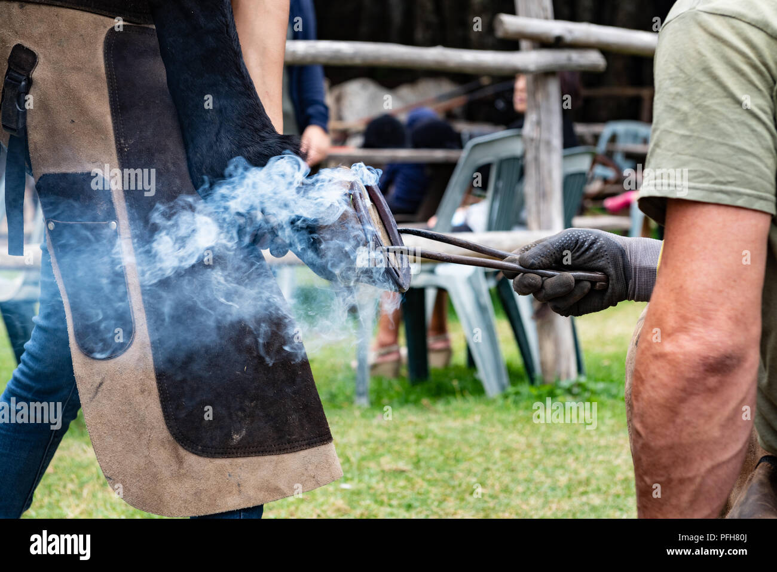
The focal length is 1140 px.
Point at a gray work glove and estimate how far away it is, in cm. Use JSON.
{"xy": [588, 256], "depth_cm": 157.2}
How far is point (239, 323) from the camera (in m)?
1.50
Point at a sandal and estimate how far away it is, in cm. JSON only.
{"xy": [435, 352], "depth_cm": 335.9}
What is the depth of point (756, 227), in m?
1.31
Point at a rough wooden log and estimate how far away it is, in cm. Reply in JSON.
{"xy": [440, 58], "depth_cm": 303.1}
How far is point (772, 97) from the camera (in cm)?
130.5
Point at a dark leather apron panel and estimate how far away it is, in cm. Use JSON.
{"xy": [204, 294], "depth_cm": 150.0}
